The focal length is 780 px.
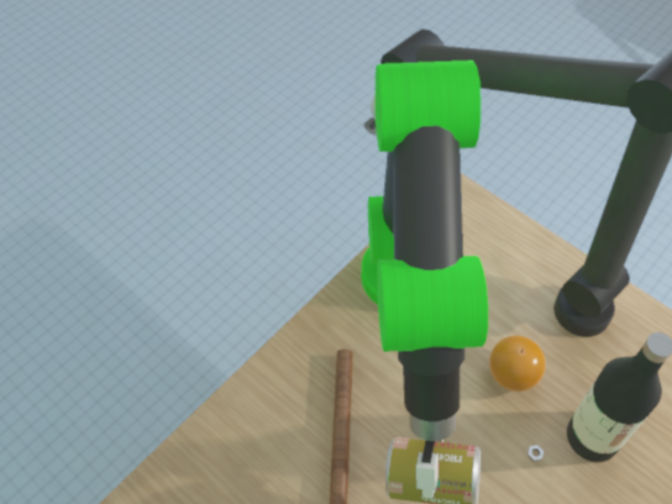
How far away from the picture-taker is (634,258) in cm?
201.3

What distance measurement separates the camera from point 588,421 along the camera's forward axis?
104.8 centimetres

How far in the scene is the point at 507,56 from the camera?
3.236 feet

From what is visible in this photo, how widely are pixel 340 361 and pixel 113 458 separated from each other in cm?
81.1

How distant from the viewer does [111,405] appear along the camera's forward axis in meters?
1.821

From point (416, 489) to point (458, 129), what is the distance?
0.435 meters

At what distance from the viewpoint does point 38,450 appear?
1768mm

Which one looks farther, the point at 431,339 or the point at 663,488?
the point at 663,488

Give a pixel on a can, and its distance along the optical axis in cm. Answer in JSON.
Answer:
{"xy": [450, 477], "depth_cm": 94.7}

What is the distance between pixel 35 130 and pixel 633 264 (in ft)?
5.590

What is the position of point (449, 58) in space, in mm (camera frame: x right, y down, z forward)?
(154, -263, 1050)

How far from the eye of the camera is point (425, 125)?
852 mm

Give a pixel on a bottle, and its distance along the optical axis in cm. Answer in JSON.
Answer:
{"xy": [619, 400], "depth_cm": 96.2}

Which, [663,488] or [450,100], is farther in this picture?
[663,488]

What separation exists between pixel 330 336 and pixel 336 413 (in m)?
0.135

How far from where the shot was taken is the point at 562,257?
1304mm

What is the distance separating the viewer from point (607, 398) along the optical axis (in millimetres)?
975

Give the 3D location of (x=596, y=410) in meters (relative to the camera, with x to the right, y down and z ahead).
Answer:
(0.335, 0.204, 1.015)
